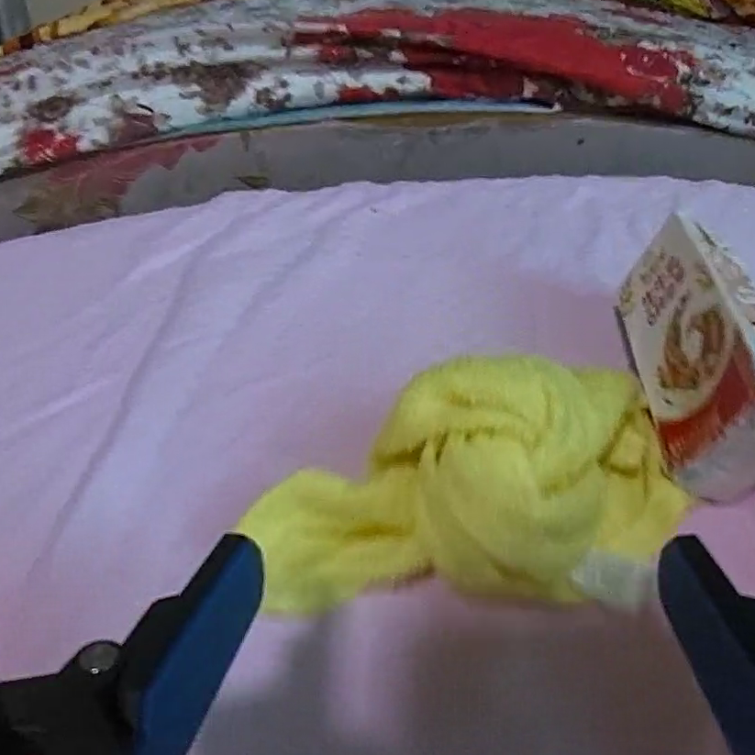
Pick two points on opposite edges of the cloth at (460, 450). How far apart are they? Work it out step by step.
Physical size: about 6.3 cm
Endpoints: (457, 359), (466, 591)
Apparent size = sqrt((466 - 457)^2 + (591 - 359)^2) = 232 px
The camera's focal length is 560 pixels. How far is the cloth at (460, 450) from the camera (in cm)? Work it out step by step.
Depth = focal length * physical size / apparent size = 560 * 6.3 / 232 = 15.2 cm
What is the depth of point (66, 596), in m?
0.141
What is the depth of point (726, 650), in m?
0.078
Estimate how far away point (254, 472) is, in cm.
18.4
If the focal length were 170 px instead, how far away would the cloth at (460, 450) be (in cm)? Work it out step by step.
Depth = focal length * physical size / apparent size = 170 * 6.3 / 232 = 4.6 cm
